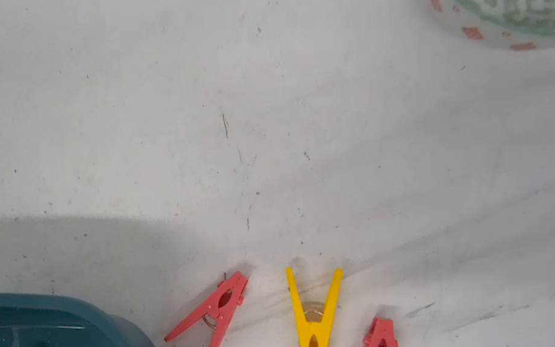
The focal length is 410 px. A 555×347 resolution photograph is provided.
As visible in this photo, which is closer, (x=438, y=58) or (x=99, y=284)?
(x=99, y=284)

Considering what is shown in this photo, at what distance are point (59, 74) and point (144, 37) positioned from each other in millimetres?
61

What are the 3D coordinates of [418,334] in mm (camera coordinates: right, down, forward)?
(74, 81, 220)

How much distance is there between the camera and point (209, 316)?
0.730 ft

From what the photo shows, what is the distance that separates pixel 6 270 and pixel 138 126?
0.389 feet

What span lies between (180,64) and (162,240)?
0.105 m

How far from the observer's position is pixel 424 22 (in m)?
0.267

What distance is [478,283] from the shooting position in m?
0.227

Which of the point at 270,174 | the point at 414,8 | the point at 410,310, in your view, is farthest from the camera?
the point at 414,8

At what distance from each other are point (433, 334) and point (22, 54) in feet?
0.995

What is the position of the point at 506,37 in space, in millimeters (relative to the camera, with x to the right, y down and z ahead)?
(101, -54, 211)

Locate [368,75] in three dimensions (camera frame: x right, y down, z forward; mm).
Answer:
(50, -51, 259)

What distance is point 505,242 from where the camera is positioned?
23.3cm

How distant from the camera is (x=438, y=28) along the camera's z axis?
26.6 centimetres

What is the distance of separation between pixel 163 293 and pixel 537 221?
0.679 ft

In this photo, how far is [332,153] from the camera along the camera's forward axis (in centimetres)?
24.7

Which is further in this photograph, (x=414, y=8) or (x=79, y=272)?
(x=414, y=8)

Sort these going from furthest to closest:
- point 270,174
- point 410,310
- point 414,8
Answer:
point 414,8 > point 270,174 > point 410,310

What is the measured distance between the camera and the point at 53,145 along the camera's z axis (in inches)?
9.93

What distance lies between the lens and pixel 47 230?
238mm

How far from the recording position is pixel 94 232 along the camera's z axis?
23.7cm

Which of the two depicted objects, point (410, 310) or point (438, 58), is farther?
point (438, 58)

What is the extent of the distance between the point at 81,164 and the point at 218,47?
11.0 centimetres
